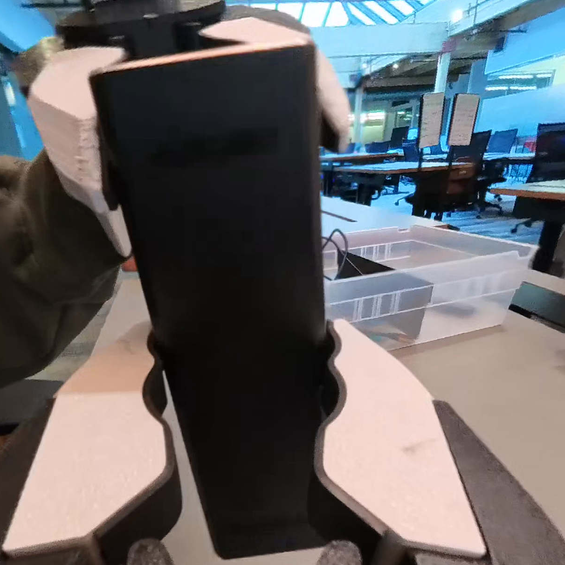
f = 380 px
The point at 473,549 appears at a camera distance of 2.3 in.
Comparing how far the point at 311,112 and the point at 547,161 are from the camera, the nearer is the point at 311,112.
The point at 243,181 is at a depth of 3.6 in.
The distance of the point at 243,181 from the point at 473,549 is about 3.3 in.
The camera sees the point at 177,148 at a depth of 3.5 in.
The distance between the lens and the point at 147,86 is 3.3 in.
